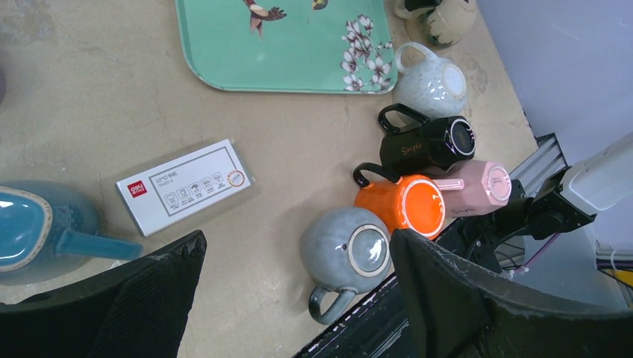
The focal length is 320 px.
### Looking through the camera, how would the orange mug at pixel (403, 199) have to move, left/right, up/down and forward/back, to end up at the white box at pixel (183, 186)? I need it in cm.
left by 23 cm, up by 2 cm, back by 6 cm

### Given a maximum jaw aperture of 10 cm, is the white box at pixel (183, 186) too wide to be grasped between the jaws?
nope

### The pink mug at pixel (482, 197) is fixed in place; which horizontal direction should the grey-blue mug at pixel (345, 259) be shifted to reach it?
right

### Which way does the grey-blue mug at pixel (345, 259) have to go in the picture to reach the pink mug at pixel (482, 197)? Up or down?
up

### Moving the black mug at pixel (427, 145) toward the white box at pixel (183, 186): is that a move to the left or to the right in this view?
left

